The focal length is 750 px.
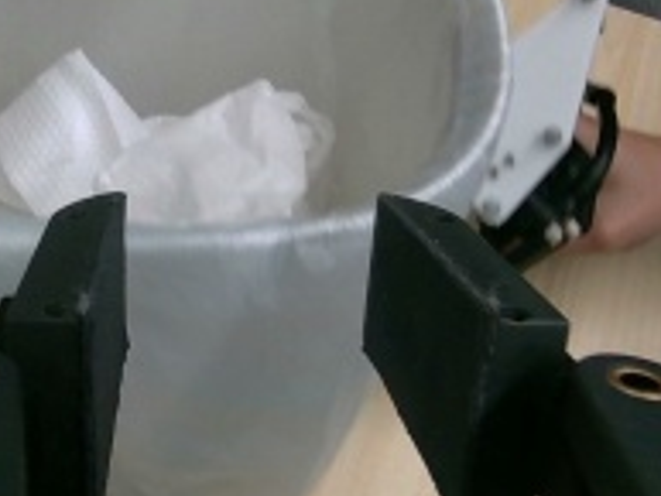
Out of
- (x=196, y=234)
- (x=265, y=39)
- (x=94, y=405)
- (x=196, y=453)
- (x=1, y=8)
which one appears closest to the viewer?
(x=94, y=405)

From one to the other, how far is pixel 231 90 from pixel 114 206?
0.214 metres

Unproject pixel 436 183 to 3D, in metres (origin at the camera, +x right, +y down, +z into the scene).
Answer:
(0.021, -0.014, 0.160)

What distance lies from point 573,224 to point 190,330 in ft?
0.687

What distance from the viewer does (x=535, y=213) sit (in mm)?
307

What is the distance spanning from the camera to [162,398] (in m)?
0.157

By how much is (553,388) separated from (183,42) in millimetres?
243

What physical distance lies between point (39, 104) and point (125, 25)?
0.047 m

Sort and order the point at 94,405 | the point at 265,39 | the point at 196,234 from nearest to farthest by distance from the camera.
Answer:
1. the point at 94,405
2. the point at 196,234
3. the point at 265,39

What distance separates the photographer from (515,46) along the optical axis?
29.3cm

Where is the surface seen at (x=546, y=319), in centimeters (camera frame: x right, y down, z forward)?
(2.0, 0.7, 7.8)

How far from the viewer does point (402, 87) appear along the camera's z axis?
0.244m

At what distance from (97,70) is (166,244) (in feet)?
0.577

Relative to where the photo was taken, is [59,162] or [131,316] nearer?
[131,316]

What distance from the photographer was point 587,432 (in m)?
0.072

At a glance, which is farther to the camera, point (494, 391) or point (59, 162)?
point (59, 162)

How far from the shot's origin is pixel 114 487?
0.597 ft

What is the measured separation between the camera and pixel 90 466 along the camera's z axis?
0.075m

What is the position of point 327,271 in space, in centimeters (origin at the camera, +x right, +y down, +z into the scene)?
(-0.1, 0.5, 15.1)

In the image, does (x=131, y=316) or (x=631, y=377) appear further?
(x=131, y=316)

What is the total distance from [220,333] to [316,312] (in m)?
0.021

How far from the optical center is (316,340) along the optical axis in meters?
0.164

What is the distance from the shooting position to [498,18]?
190 mm
